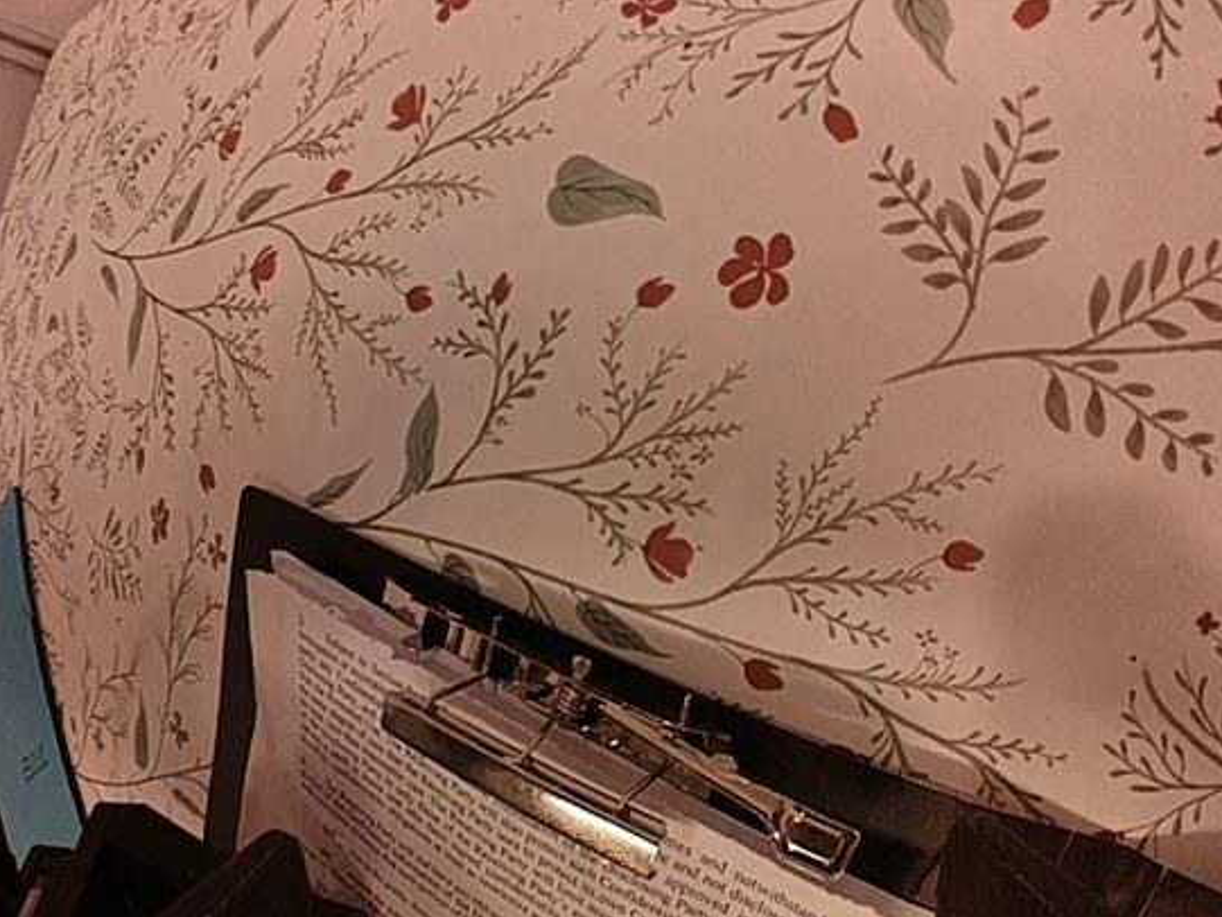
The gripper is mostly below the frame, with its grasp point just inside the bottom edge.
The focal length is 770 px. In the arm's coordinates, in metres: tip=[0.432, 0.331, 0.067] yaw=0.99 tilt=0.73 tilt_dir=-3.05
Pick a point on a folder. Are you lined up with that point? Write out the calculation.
Folder: pixel (1046, 909)
Spot straight below the gripper: (738, 793)
Error right in the picture ≈ 0.054 m
Error up in the picture ≈ 0.002 m
Picture right, in the arm's axes = (cos(yaw), sin(yaw)) = (cos(0.99), sin(0.99)) = (0.549, 0.836)
Picture up, in the arm's axes = (-sin(yaw), cos(yaw)) = (-0.836, 0.549)
Move = error right × picture right + error up × picture up = 0.054 × (0.549, 0.836) + 0.002 × (-0.836, 0.549) = (0.028, 0.046) m
New position = tip + move = (0.432, 0.331) + (0.028, 0.046) = (0.460, 0.377) m
Distance to move = √(0.028² + 0.046²) = 0.054 m
Lined up (within 0.02 m)? 0.054 ≥ 0.02, so no
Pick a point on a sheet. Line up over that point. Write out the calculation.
Sheet: pixel (830, 321)
Spot straight below the gripper: (738, 793)
Error right in the picture ≈ 0.017 m
Error up in the picture ≈ 0.088 m
Picture right, in the arm's axes = (cos(yaw), sin(yaw)) = (cos(0.99), sin(0.99)) = (0.549, 0.836)
Picture up, in the arm's axes = (-sin(yaw), cos(yaw)) = (-0.836, 0.549)
Move = error right × picture right + error up × picture up = 0.017 × (0.549, 0.836) + 0.088 × (-0.836, 0.549) = (-0.064, 0.063) m
New position = tip + move = (0.432, 0.331) + (-0.064, 0.063) = (0.368, 0.394) m
Distance to move = √((-0.064)² + 0.063²) = 0.090 m
Already lined up (within 0.02 m)? 0.090 ≥ 0.02, so no
